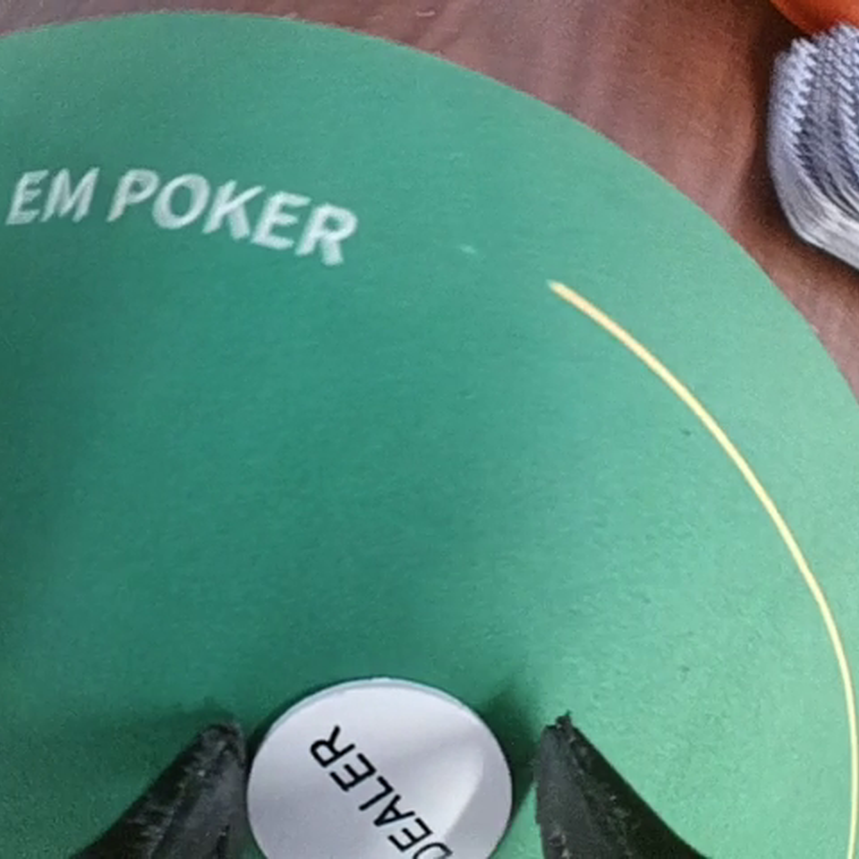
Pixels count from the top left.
(1) Shift needed to aim at the white dealer disc, excluding any forward motion in millimetres? Roughly is fine. Just the number. Count right and up as positive.
Solution: [-2, -1]
(2) Let me know the depth of the white dealer disc. In millimetres, please. Roughly is fine. Just the number.
Solution: 92
